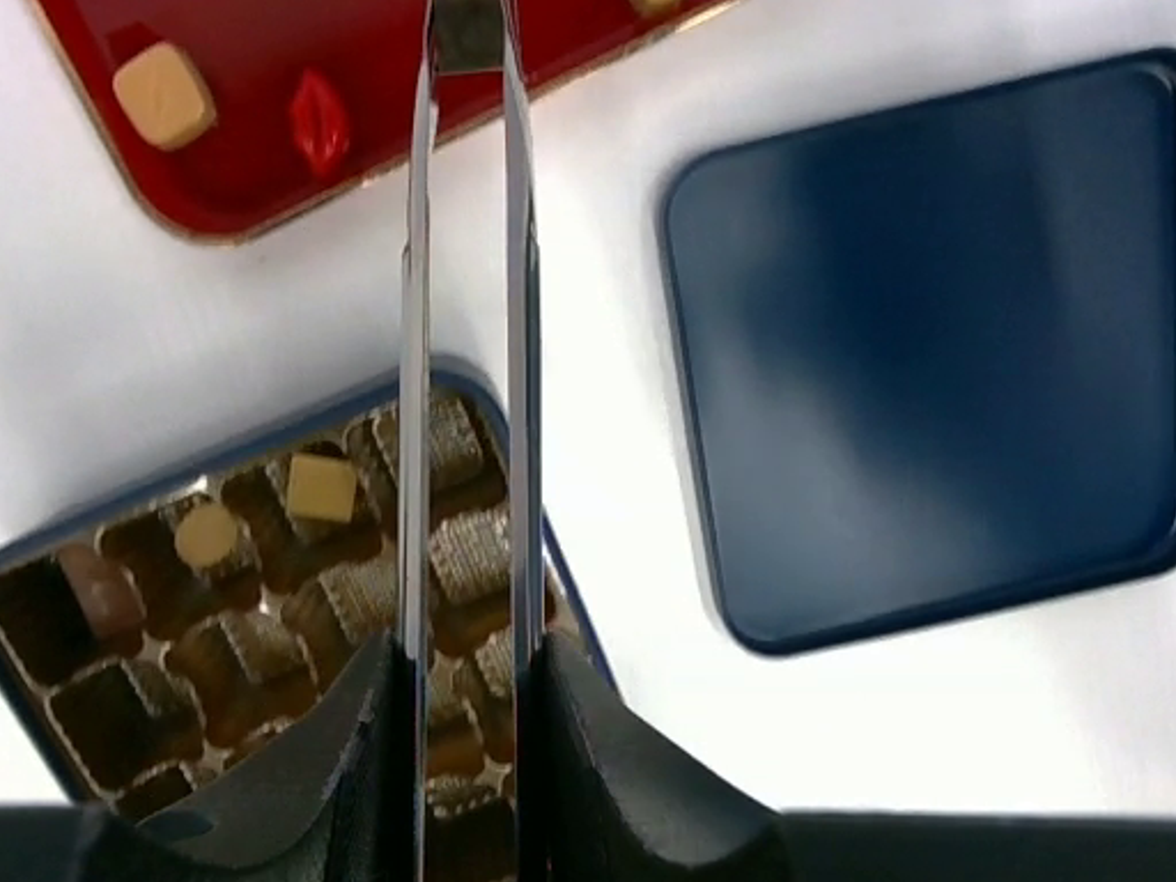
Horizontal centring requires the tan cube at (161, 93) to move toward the right.
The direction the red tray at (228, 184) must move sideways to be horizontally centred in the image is right.
